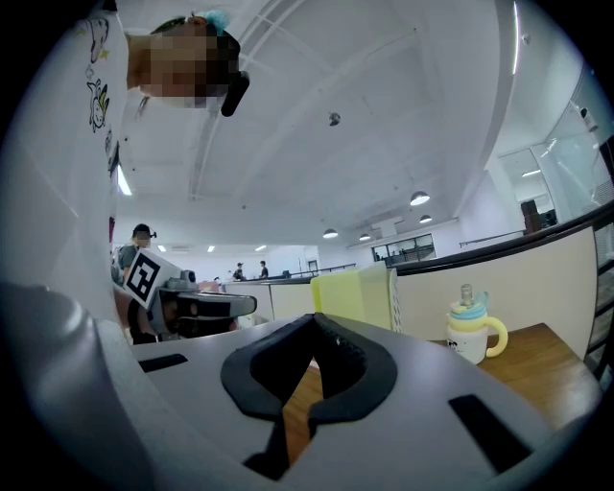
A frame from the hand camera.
(1) Give me the range from the camera to the spot at pixel (288, 243).
Solution: 567 centimetres or so.
(2) Could you check if the spot at pixel (286, 261) is closer to the camera than 300 centimetres?
Solution: nope
(3) Work out how far the spot at pixel (300, 111) is from the camera's viewpoint.
Solution: I'd say 194 centimetres.
(4) For this photo, is the spot at pixel (377, 148) or the spot at pixel (219, 145) closer to the camera?
Solution: Looks like the spot at pixel (219, 145).
(5) What's the distance from my viewpoint to the spot at pixel (214, 232)?
Solution: Maybe 432 centimetres.
